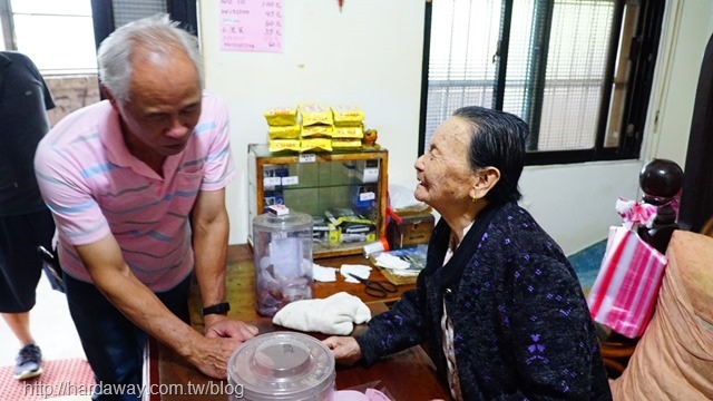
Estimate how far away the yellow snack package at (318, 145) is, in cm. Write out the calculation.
Opposite edges: (300, 144), (332, 144)
Actual size ≈ 11.8 cm
Size in pixels = 332 - 300 = 32 px
Focal length ≈ 510 px
Distance = focal length × actual size / size in pixels = 510 × 11.8 / 32 = 188.1 cm
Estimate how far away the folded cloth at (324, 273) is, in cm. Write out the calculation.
Opposite edges: (312, 270), (337, 270)
Actual size ≈ 8.8 cm
Size in pixels = 337 - 312 = 25 px
Distance = focal length × actual size / size in pixels = 510 × 8.8 / 25 = 179.5 cm
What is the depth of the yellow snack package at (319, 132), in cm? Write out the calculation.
Opposite edges: (300, 131), (333, 131)
Actual size ≈ 12.2 cm
Size in pixels = 333 - 300 = 33 px
Distance = focal length × actual size / size in pixels = 510 × 12.2 / 33 = 188.5 cm
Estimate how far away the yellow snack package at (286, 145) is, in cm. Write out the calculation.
Opposite edges: (268, 146), (300, 145)
Actual size ≈ 12.2 cm
Size in pixels = √((300 - 268)² + (146 - 145)²) = 32 px
Distance = focal length × actual size / size in pixels = 510 × 12.2 / 32 = 194.4 cm
